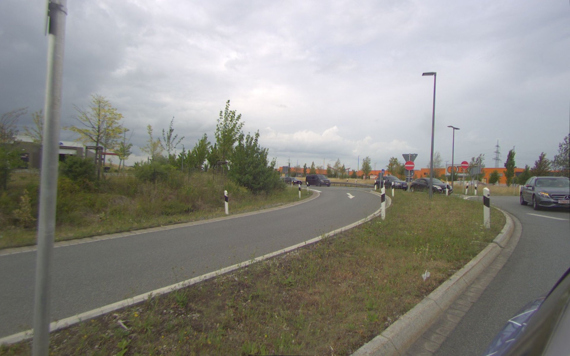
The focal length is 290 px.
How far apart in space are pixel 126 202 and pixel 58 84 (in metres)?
11.0

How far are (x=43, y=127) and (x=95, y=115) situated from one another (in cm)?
1039

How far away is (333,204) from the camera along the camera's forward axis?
1568 cm

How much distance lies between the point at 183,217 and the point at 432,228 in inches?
343

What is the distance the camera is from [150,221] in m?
10.4

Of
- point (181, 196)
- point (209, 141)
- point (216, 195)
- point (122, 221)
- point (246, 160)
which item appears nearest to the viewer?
point (122, 221)

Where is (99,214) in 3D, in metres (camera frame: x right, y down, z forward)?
(-7.06, 1.49, 11.44)

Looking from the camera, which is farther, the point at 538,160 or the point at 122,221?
the point at 538,160

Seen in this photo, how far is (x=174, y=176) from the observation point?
55.3 feet

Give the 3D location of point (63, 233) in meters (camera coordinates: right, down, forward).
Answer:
(-6.36, 1.64, 8.59)

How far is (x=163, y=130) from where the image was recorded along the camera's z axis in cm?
3154

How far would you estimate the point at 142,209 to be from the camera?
12.7 metres

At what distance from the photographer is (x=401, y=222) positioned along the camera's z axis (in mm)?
8731

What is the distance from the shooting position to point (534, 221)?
938 cm

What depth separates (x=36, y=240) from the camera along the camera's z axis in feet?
24.0

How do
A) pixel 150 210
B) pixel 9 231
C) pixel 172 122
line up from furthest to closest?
pixel 172 122, pixel 150 210, pixel 9 231

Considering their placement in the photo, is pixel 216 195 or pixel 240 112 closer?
pixel 216 195

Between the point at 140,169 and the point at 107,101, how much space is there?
12.2 feet

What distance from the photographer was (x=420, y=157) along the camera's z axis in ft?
77.6

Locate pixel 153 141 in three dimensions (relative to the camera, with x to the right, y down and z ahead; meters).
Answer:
(-10.54, -2.68, 24.39)

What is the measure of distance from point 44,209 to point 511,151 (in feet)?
204

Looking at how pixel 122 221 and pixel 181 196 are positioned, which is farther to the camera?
pixel 181 196

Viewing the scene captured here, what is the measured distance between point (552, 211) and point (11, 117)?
89.7 feet
